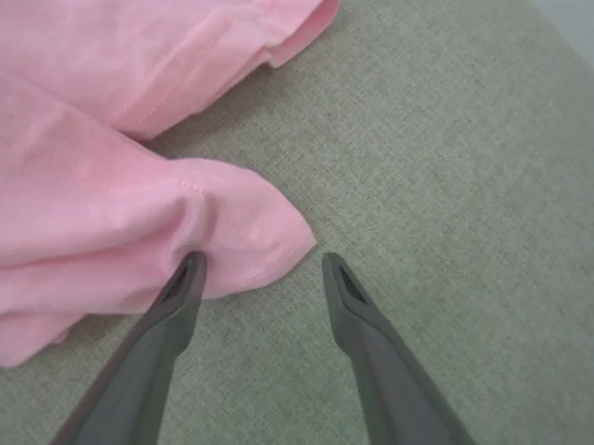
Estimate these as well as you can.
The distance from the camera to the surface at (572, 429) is 138 mm.
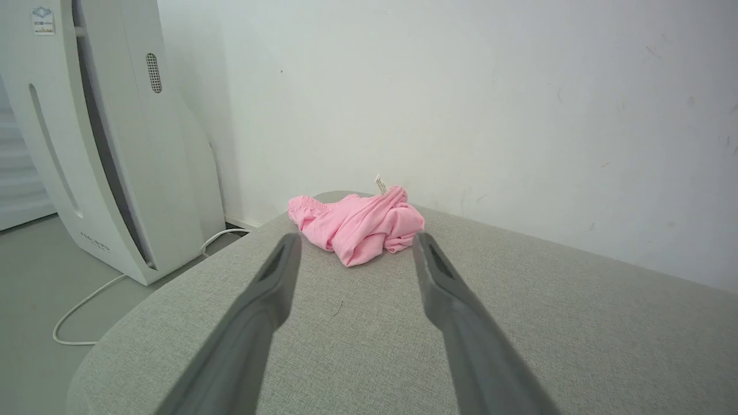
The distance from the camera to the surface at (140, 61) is 636 mm.
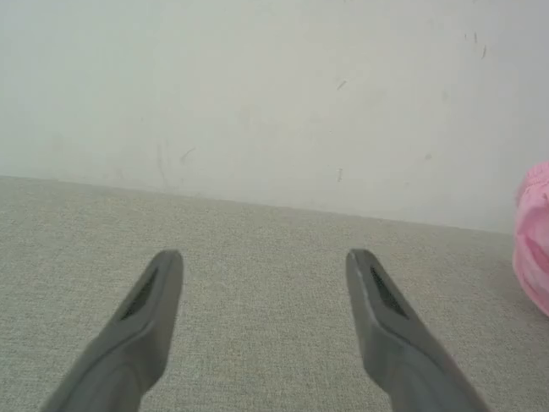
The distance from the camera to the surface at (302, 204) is 661 mm.
